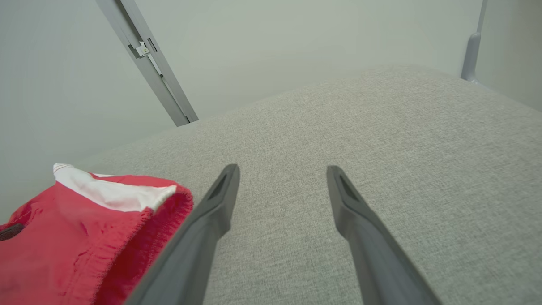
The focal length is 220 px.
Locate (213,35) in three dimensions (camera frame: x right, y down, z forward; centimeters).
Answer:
(-15.2, -30.9, 58.4)

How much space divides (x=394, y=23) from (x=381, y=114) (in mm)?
539

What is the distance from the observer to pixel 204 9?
0.550m

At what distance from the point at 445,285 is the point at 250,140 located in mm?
228

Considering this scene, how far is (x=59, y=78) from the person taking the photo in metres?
0.595

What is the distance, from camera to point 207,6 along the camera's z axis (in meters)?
0.546

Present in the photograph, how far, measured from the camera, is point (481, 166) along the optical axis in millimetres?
171

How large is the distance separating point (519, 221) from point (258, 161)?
0.696 ft

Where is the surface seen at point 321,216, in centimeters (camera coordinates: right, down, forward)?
(4.1, 5.1, 17.6)

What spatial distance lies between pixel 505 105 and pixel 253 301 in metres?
0.306

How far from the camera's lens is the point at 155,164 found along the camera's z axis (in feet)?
1.008

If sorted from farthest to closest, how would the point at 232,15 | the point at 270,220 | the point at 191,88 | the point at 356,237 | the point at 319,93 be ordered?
1. the point at 191,88
2. the point at 232,15
3. the point at 319,93
4. the point at 270,220
5. the point at 356,237

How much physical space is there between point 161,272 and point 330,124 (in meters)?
0.243

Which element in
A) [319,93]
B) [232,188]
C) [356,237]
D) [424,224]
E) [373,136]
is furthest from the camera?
[319,93]

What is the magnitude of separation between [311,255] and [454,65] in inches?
35.36

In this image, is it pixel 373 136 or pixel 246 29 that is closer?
pixel 373 136

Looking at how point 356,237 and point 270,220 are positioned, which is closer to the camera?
point 356,237

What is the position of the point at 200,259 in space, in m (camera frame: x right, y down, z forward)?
(-0.021, 0.032, 0.066)

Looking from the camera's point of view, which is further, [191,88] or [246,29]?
[191,88]

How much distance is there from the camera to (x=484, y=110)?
221 mm

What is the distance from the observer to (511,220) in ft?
0.443

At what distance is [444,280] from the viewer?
124mm

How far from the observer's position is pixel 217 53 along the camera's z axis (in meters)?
0.612
